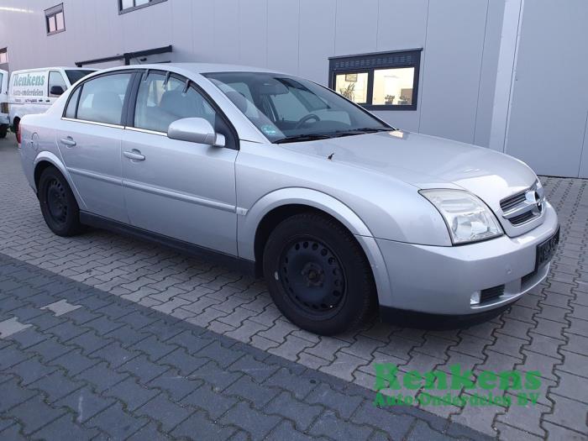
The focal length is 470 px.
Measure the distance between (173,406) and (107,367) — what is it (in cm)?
54

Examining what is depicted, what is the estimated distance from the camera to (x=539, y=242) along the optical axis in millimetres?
2646

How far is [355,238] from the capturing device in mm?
2529

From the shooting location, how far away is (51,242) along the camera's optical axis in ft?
15.5

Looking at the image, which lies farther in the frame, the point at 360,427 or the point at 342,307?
the point at 342,307

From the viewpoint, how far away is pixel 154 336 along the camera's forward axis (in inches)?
113

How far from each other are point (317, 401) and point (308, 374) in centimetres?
24

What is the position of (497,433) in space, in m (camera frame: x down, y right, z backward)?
(0.94, 0.90, -2.08)

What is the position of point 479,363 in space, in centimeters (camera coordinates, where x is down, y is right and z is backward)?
(80, 103, -263)

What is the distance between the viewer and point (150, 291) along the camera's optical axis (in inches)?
140

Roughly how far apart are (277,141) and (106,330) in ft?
5.22

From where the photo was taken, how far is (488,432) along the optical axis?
2.09 m

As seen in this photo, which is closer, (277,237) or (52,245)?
(277,237)

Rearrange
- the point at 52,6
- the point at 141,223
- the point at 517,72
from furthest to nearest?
the point at 52,6 → the point at 517,72 → the point at 141,223

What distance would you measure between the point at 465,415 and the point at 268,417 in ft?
3.02

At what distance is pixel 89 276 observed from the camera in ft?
12.6

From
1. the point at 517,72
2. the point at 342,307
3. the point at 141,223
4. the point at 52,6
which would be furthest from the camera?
the point at 52,6

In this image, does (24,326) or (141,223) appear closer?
(24,326)

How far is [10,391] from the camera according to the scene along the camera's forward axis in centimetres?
236

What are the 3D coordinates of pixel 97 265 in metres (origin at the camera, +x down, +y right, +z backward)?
(0.39, -1.69, -4.07)

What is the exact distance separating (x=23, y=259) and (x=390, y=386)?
345 cm

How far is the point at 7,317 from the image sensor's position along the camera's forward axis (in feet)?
10.2

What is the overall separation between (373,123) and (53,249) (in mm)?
3201
